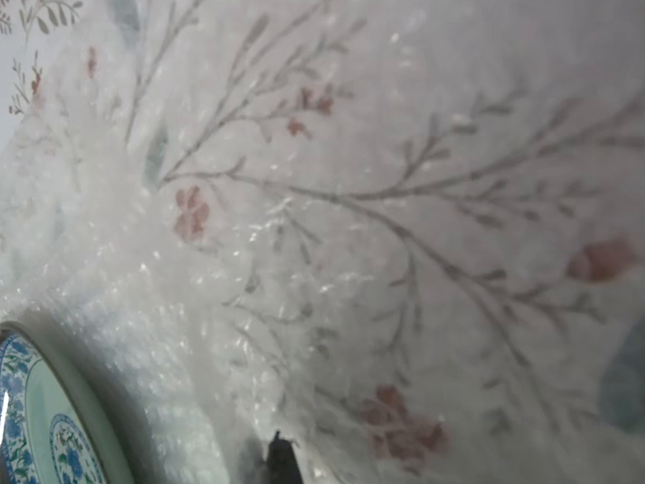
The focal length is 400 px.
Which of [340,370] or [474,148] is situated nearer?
[474,148]

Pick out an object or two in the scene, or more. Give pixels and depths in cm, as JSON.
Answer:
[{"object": "plate", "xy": [67, 464], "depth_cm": 16.6}]

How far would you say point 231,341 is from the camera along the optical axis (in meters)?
0.115

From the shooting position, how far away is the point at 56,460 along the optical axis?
171 millimetres

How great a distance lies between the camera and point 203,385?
124 mm

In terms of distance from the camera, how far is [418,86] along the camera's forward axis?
0.078m

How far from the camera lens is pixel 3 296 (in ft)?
0.700

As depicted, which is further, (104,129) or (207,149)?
(104,129)

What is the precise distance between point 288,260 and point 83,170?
10.3 centimetres

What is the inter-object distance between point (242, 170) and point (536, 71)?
65 mm

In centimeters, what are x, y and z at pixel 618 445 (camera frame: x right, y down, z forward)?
(4.6, 3.0, 7.1)

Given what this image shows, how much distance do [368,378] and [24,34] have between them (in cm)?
19.2

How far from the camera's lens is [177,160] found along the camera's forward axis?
11.6cm

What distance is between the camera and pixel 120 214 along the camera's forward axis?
5.33 inches

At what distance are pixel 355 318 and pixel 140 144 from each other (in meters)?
0.088

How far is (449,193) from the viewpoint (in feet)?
0.257

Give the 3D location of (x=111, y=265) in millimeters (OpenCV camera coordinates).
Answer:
(-81, 8, 142)

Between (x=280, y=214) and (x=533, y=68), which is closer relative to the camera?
(x=533, y=68)
